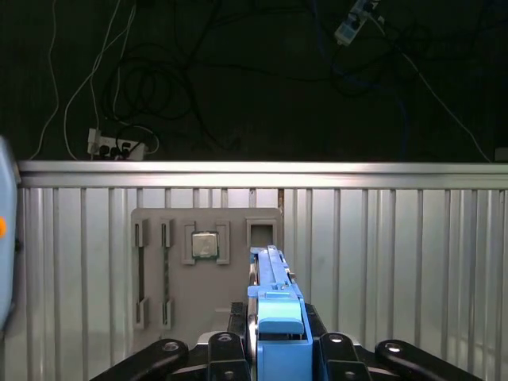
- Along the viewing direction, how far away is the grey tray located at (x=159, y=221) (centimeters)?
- 42.6 centimeters from the camera.
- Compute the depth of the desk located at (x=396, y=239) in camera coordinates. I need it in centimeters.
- The depth is 44.5 centimeters.
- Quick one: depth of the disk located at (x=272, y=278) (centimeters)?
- Maybe 16.3 centimeters.
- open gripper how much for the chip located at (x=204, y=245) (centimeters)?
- About 3.5 centimeters.
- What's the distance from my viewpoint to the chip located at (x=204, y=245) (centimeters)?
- It's about 42.1 centimeters away.
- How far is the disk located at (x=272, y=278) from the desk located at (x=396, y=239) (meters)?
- The distance is about 0.343 meters.
